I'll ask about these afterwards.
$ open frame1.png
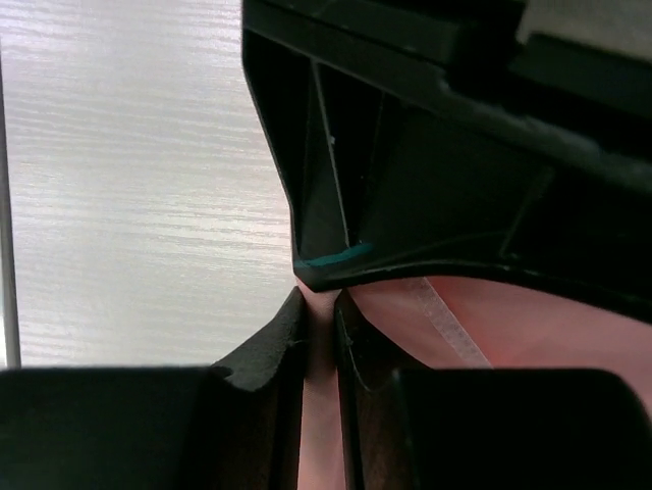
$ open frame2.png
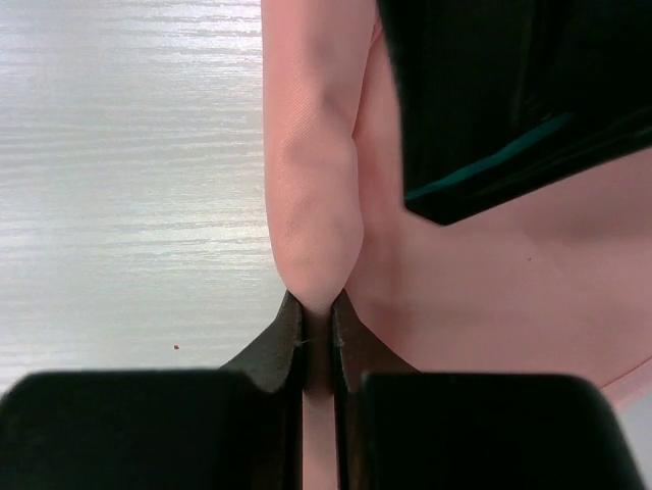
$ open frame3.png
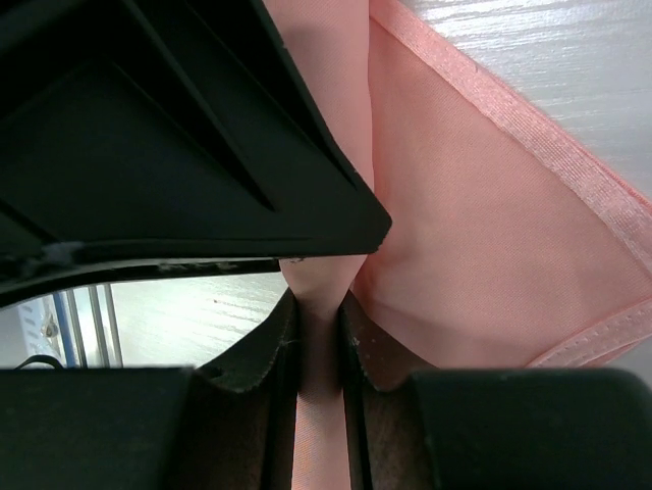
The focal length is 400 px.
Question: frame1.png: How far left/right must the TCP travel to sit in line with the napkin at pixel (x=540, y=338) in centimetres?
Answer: right by 8.5

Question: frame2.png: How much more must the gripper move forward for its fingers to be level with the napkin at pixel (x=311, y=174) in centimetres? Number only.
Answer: 2.1

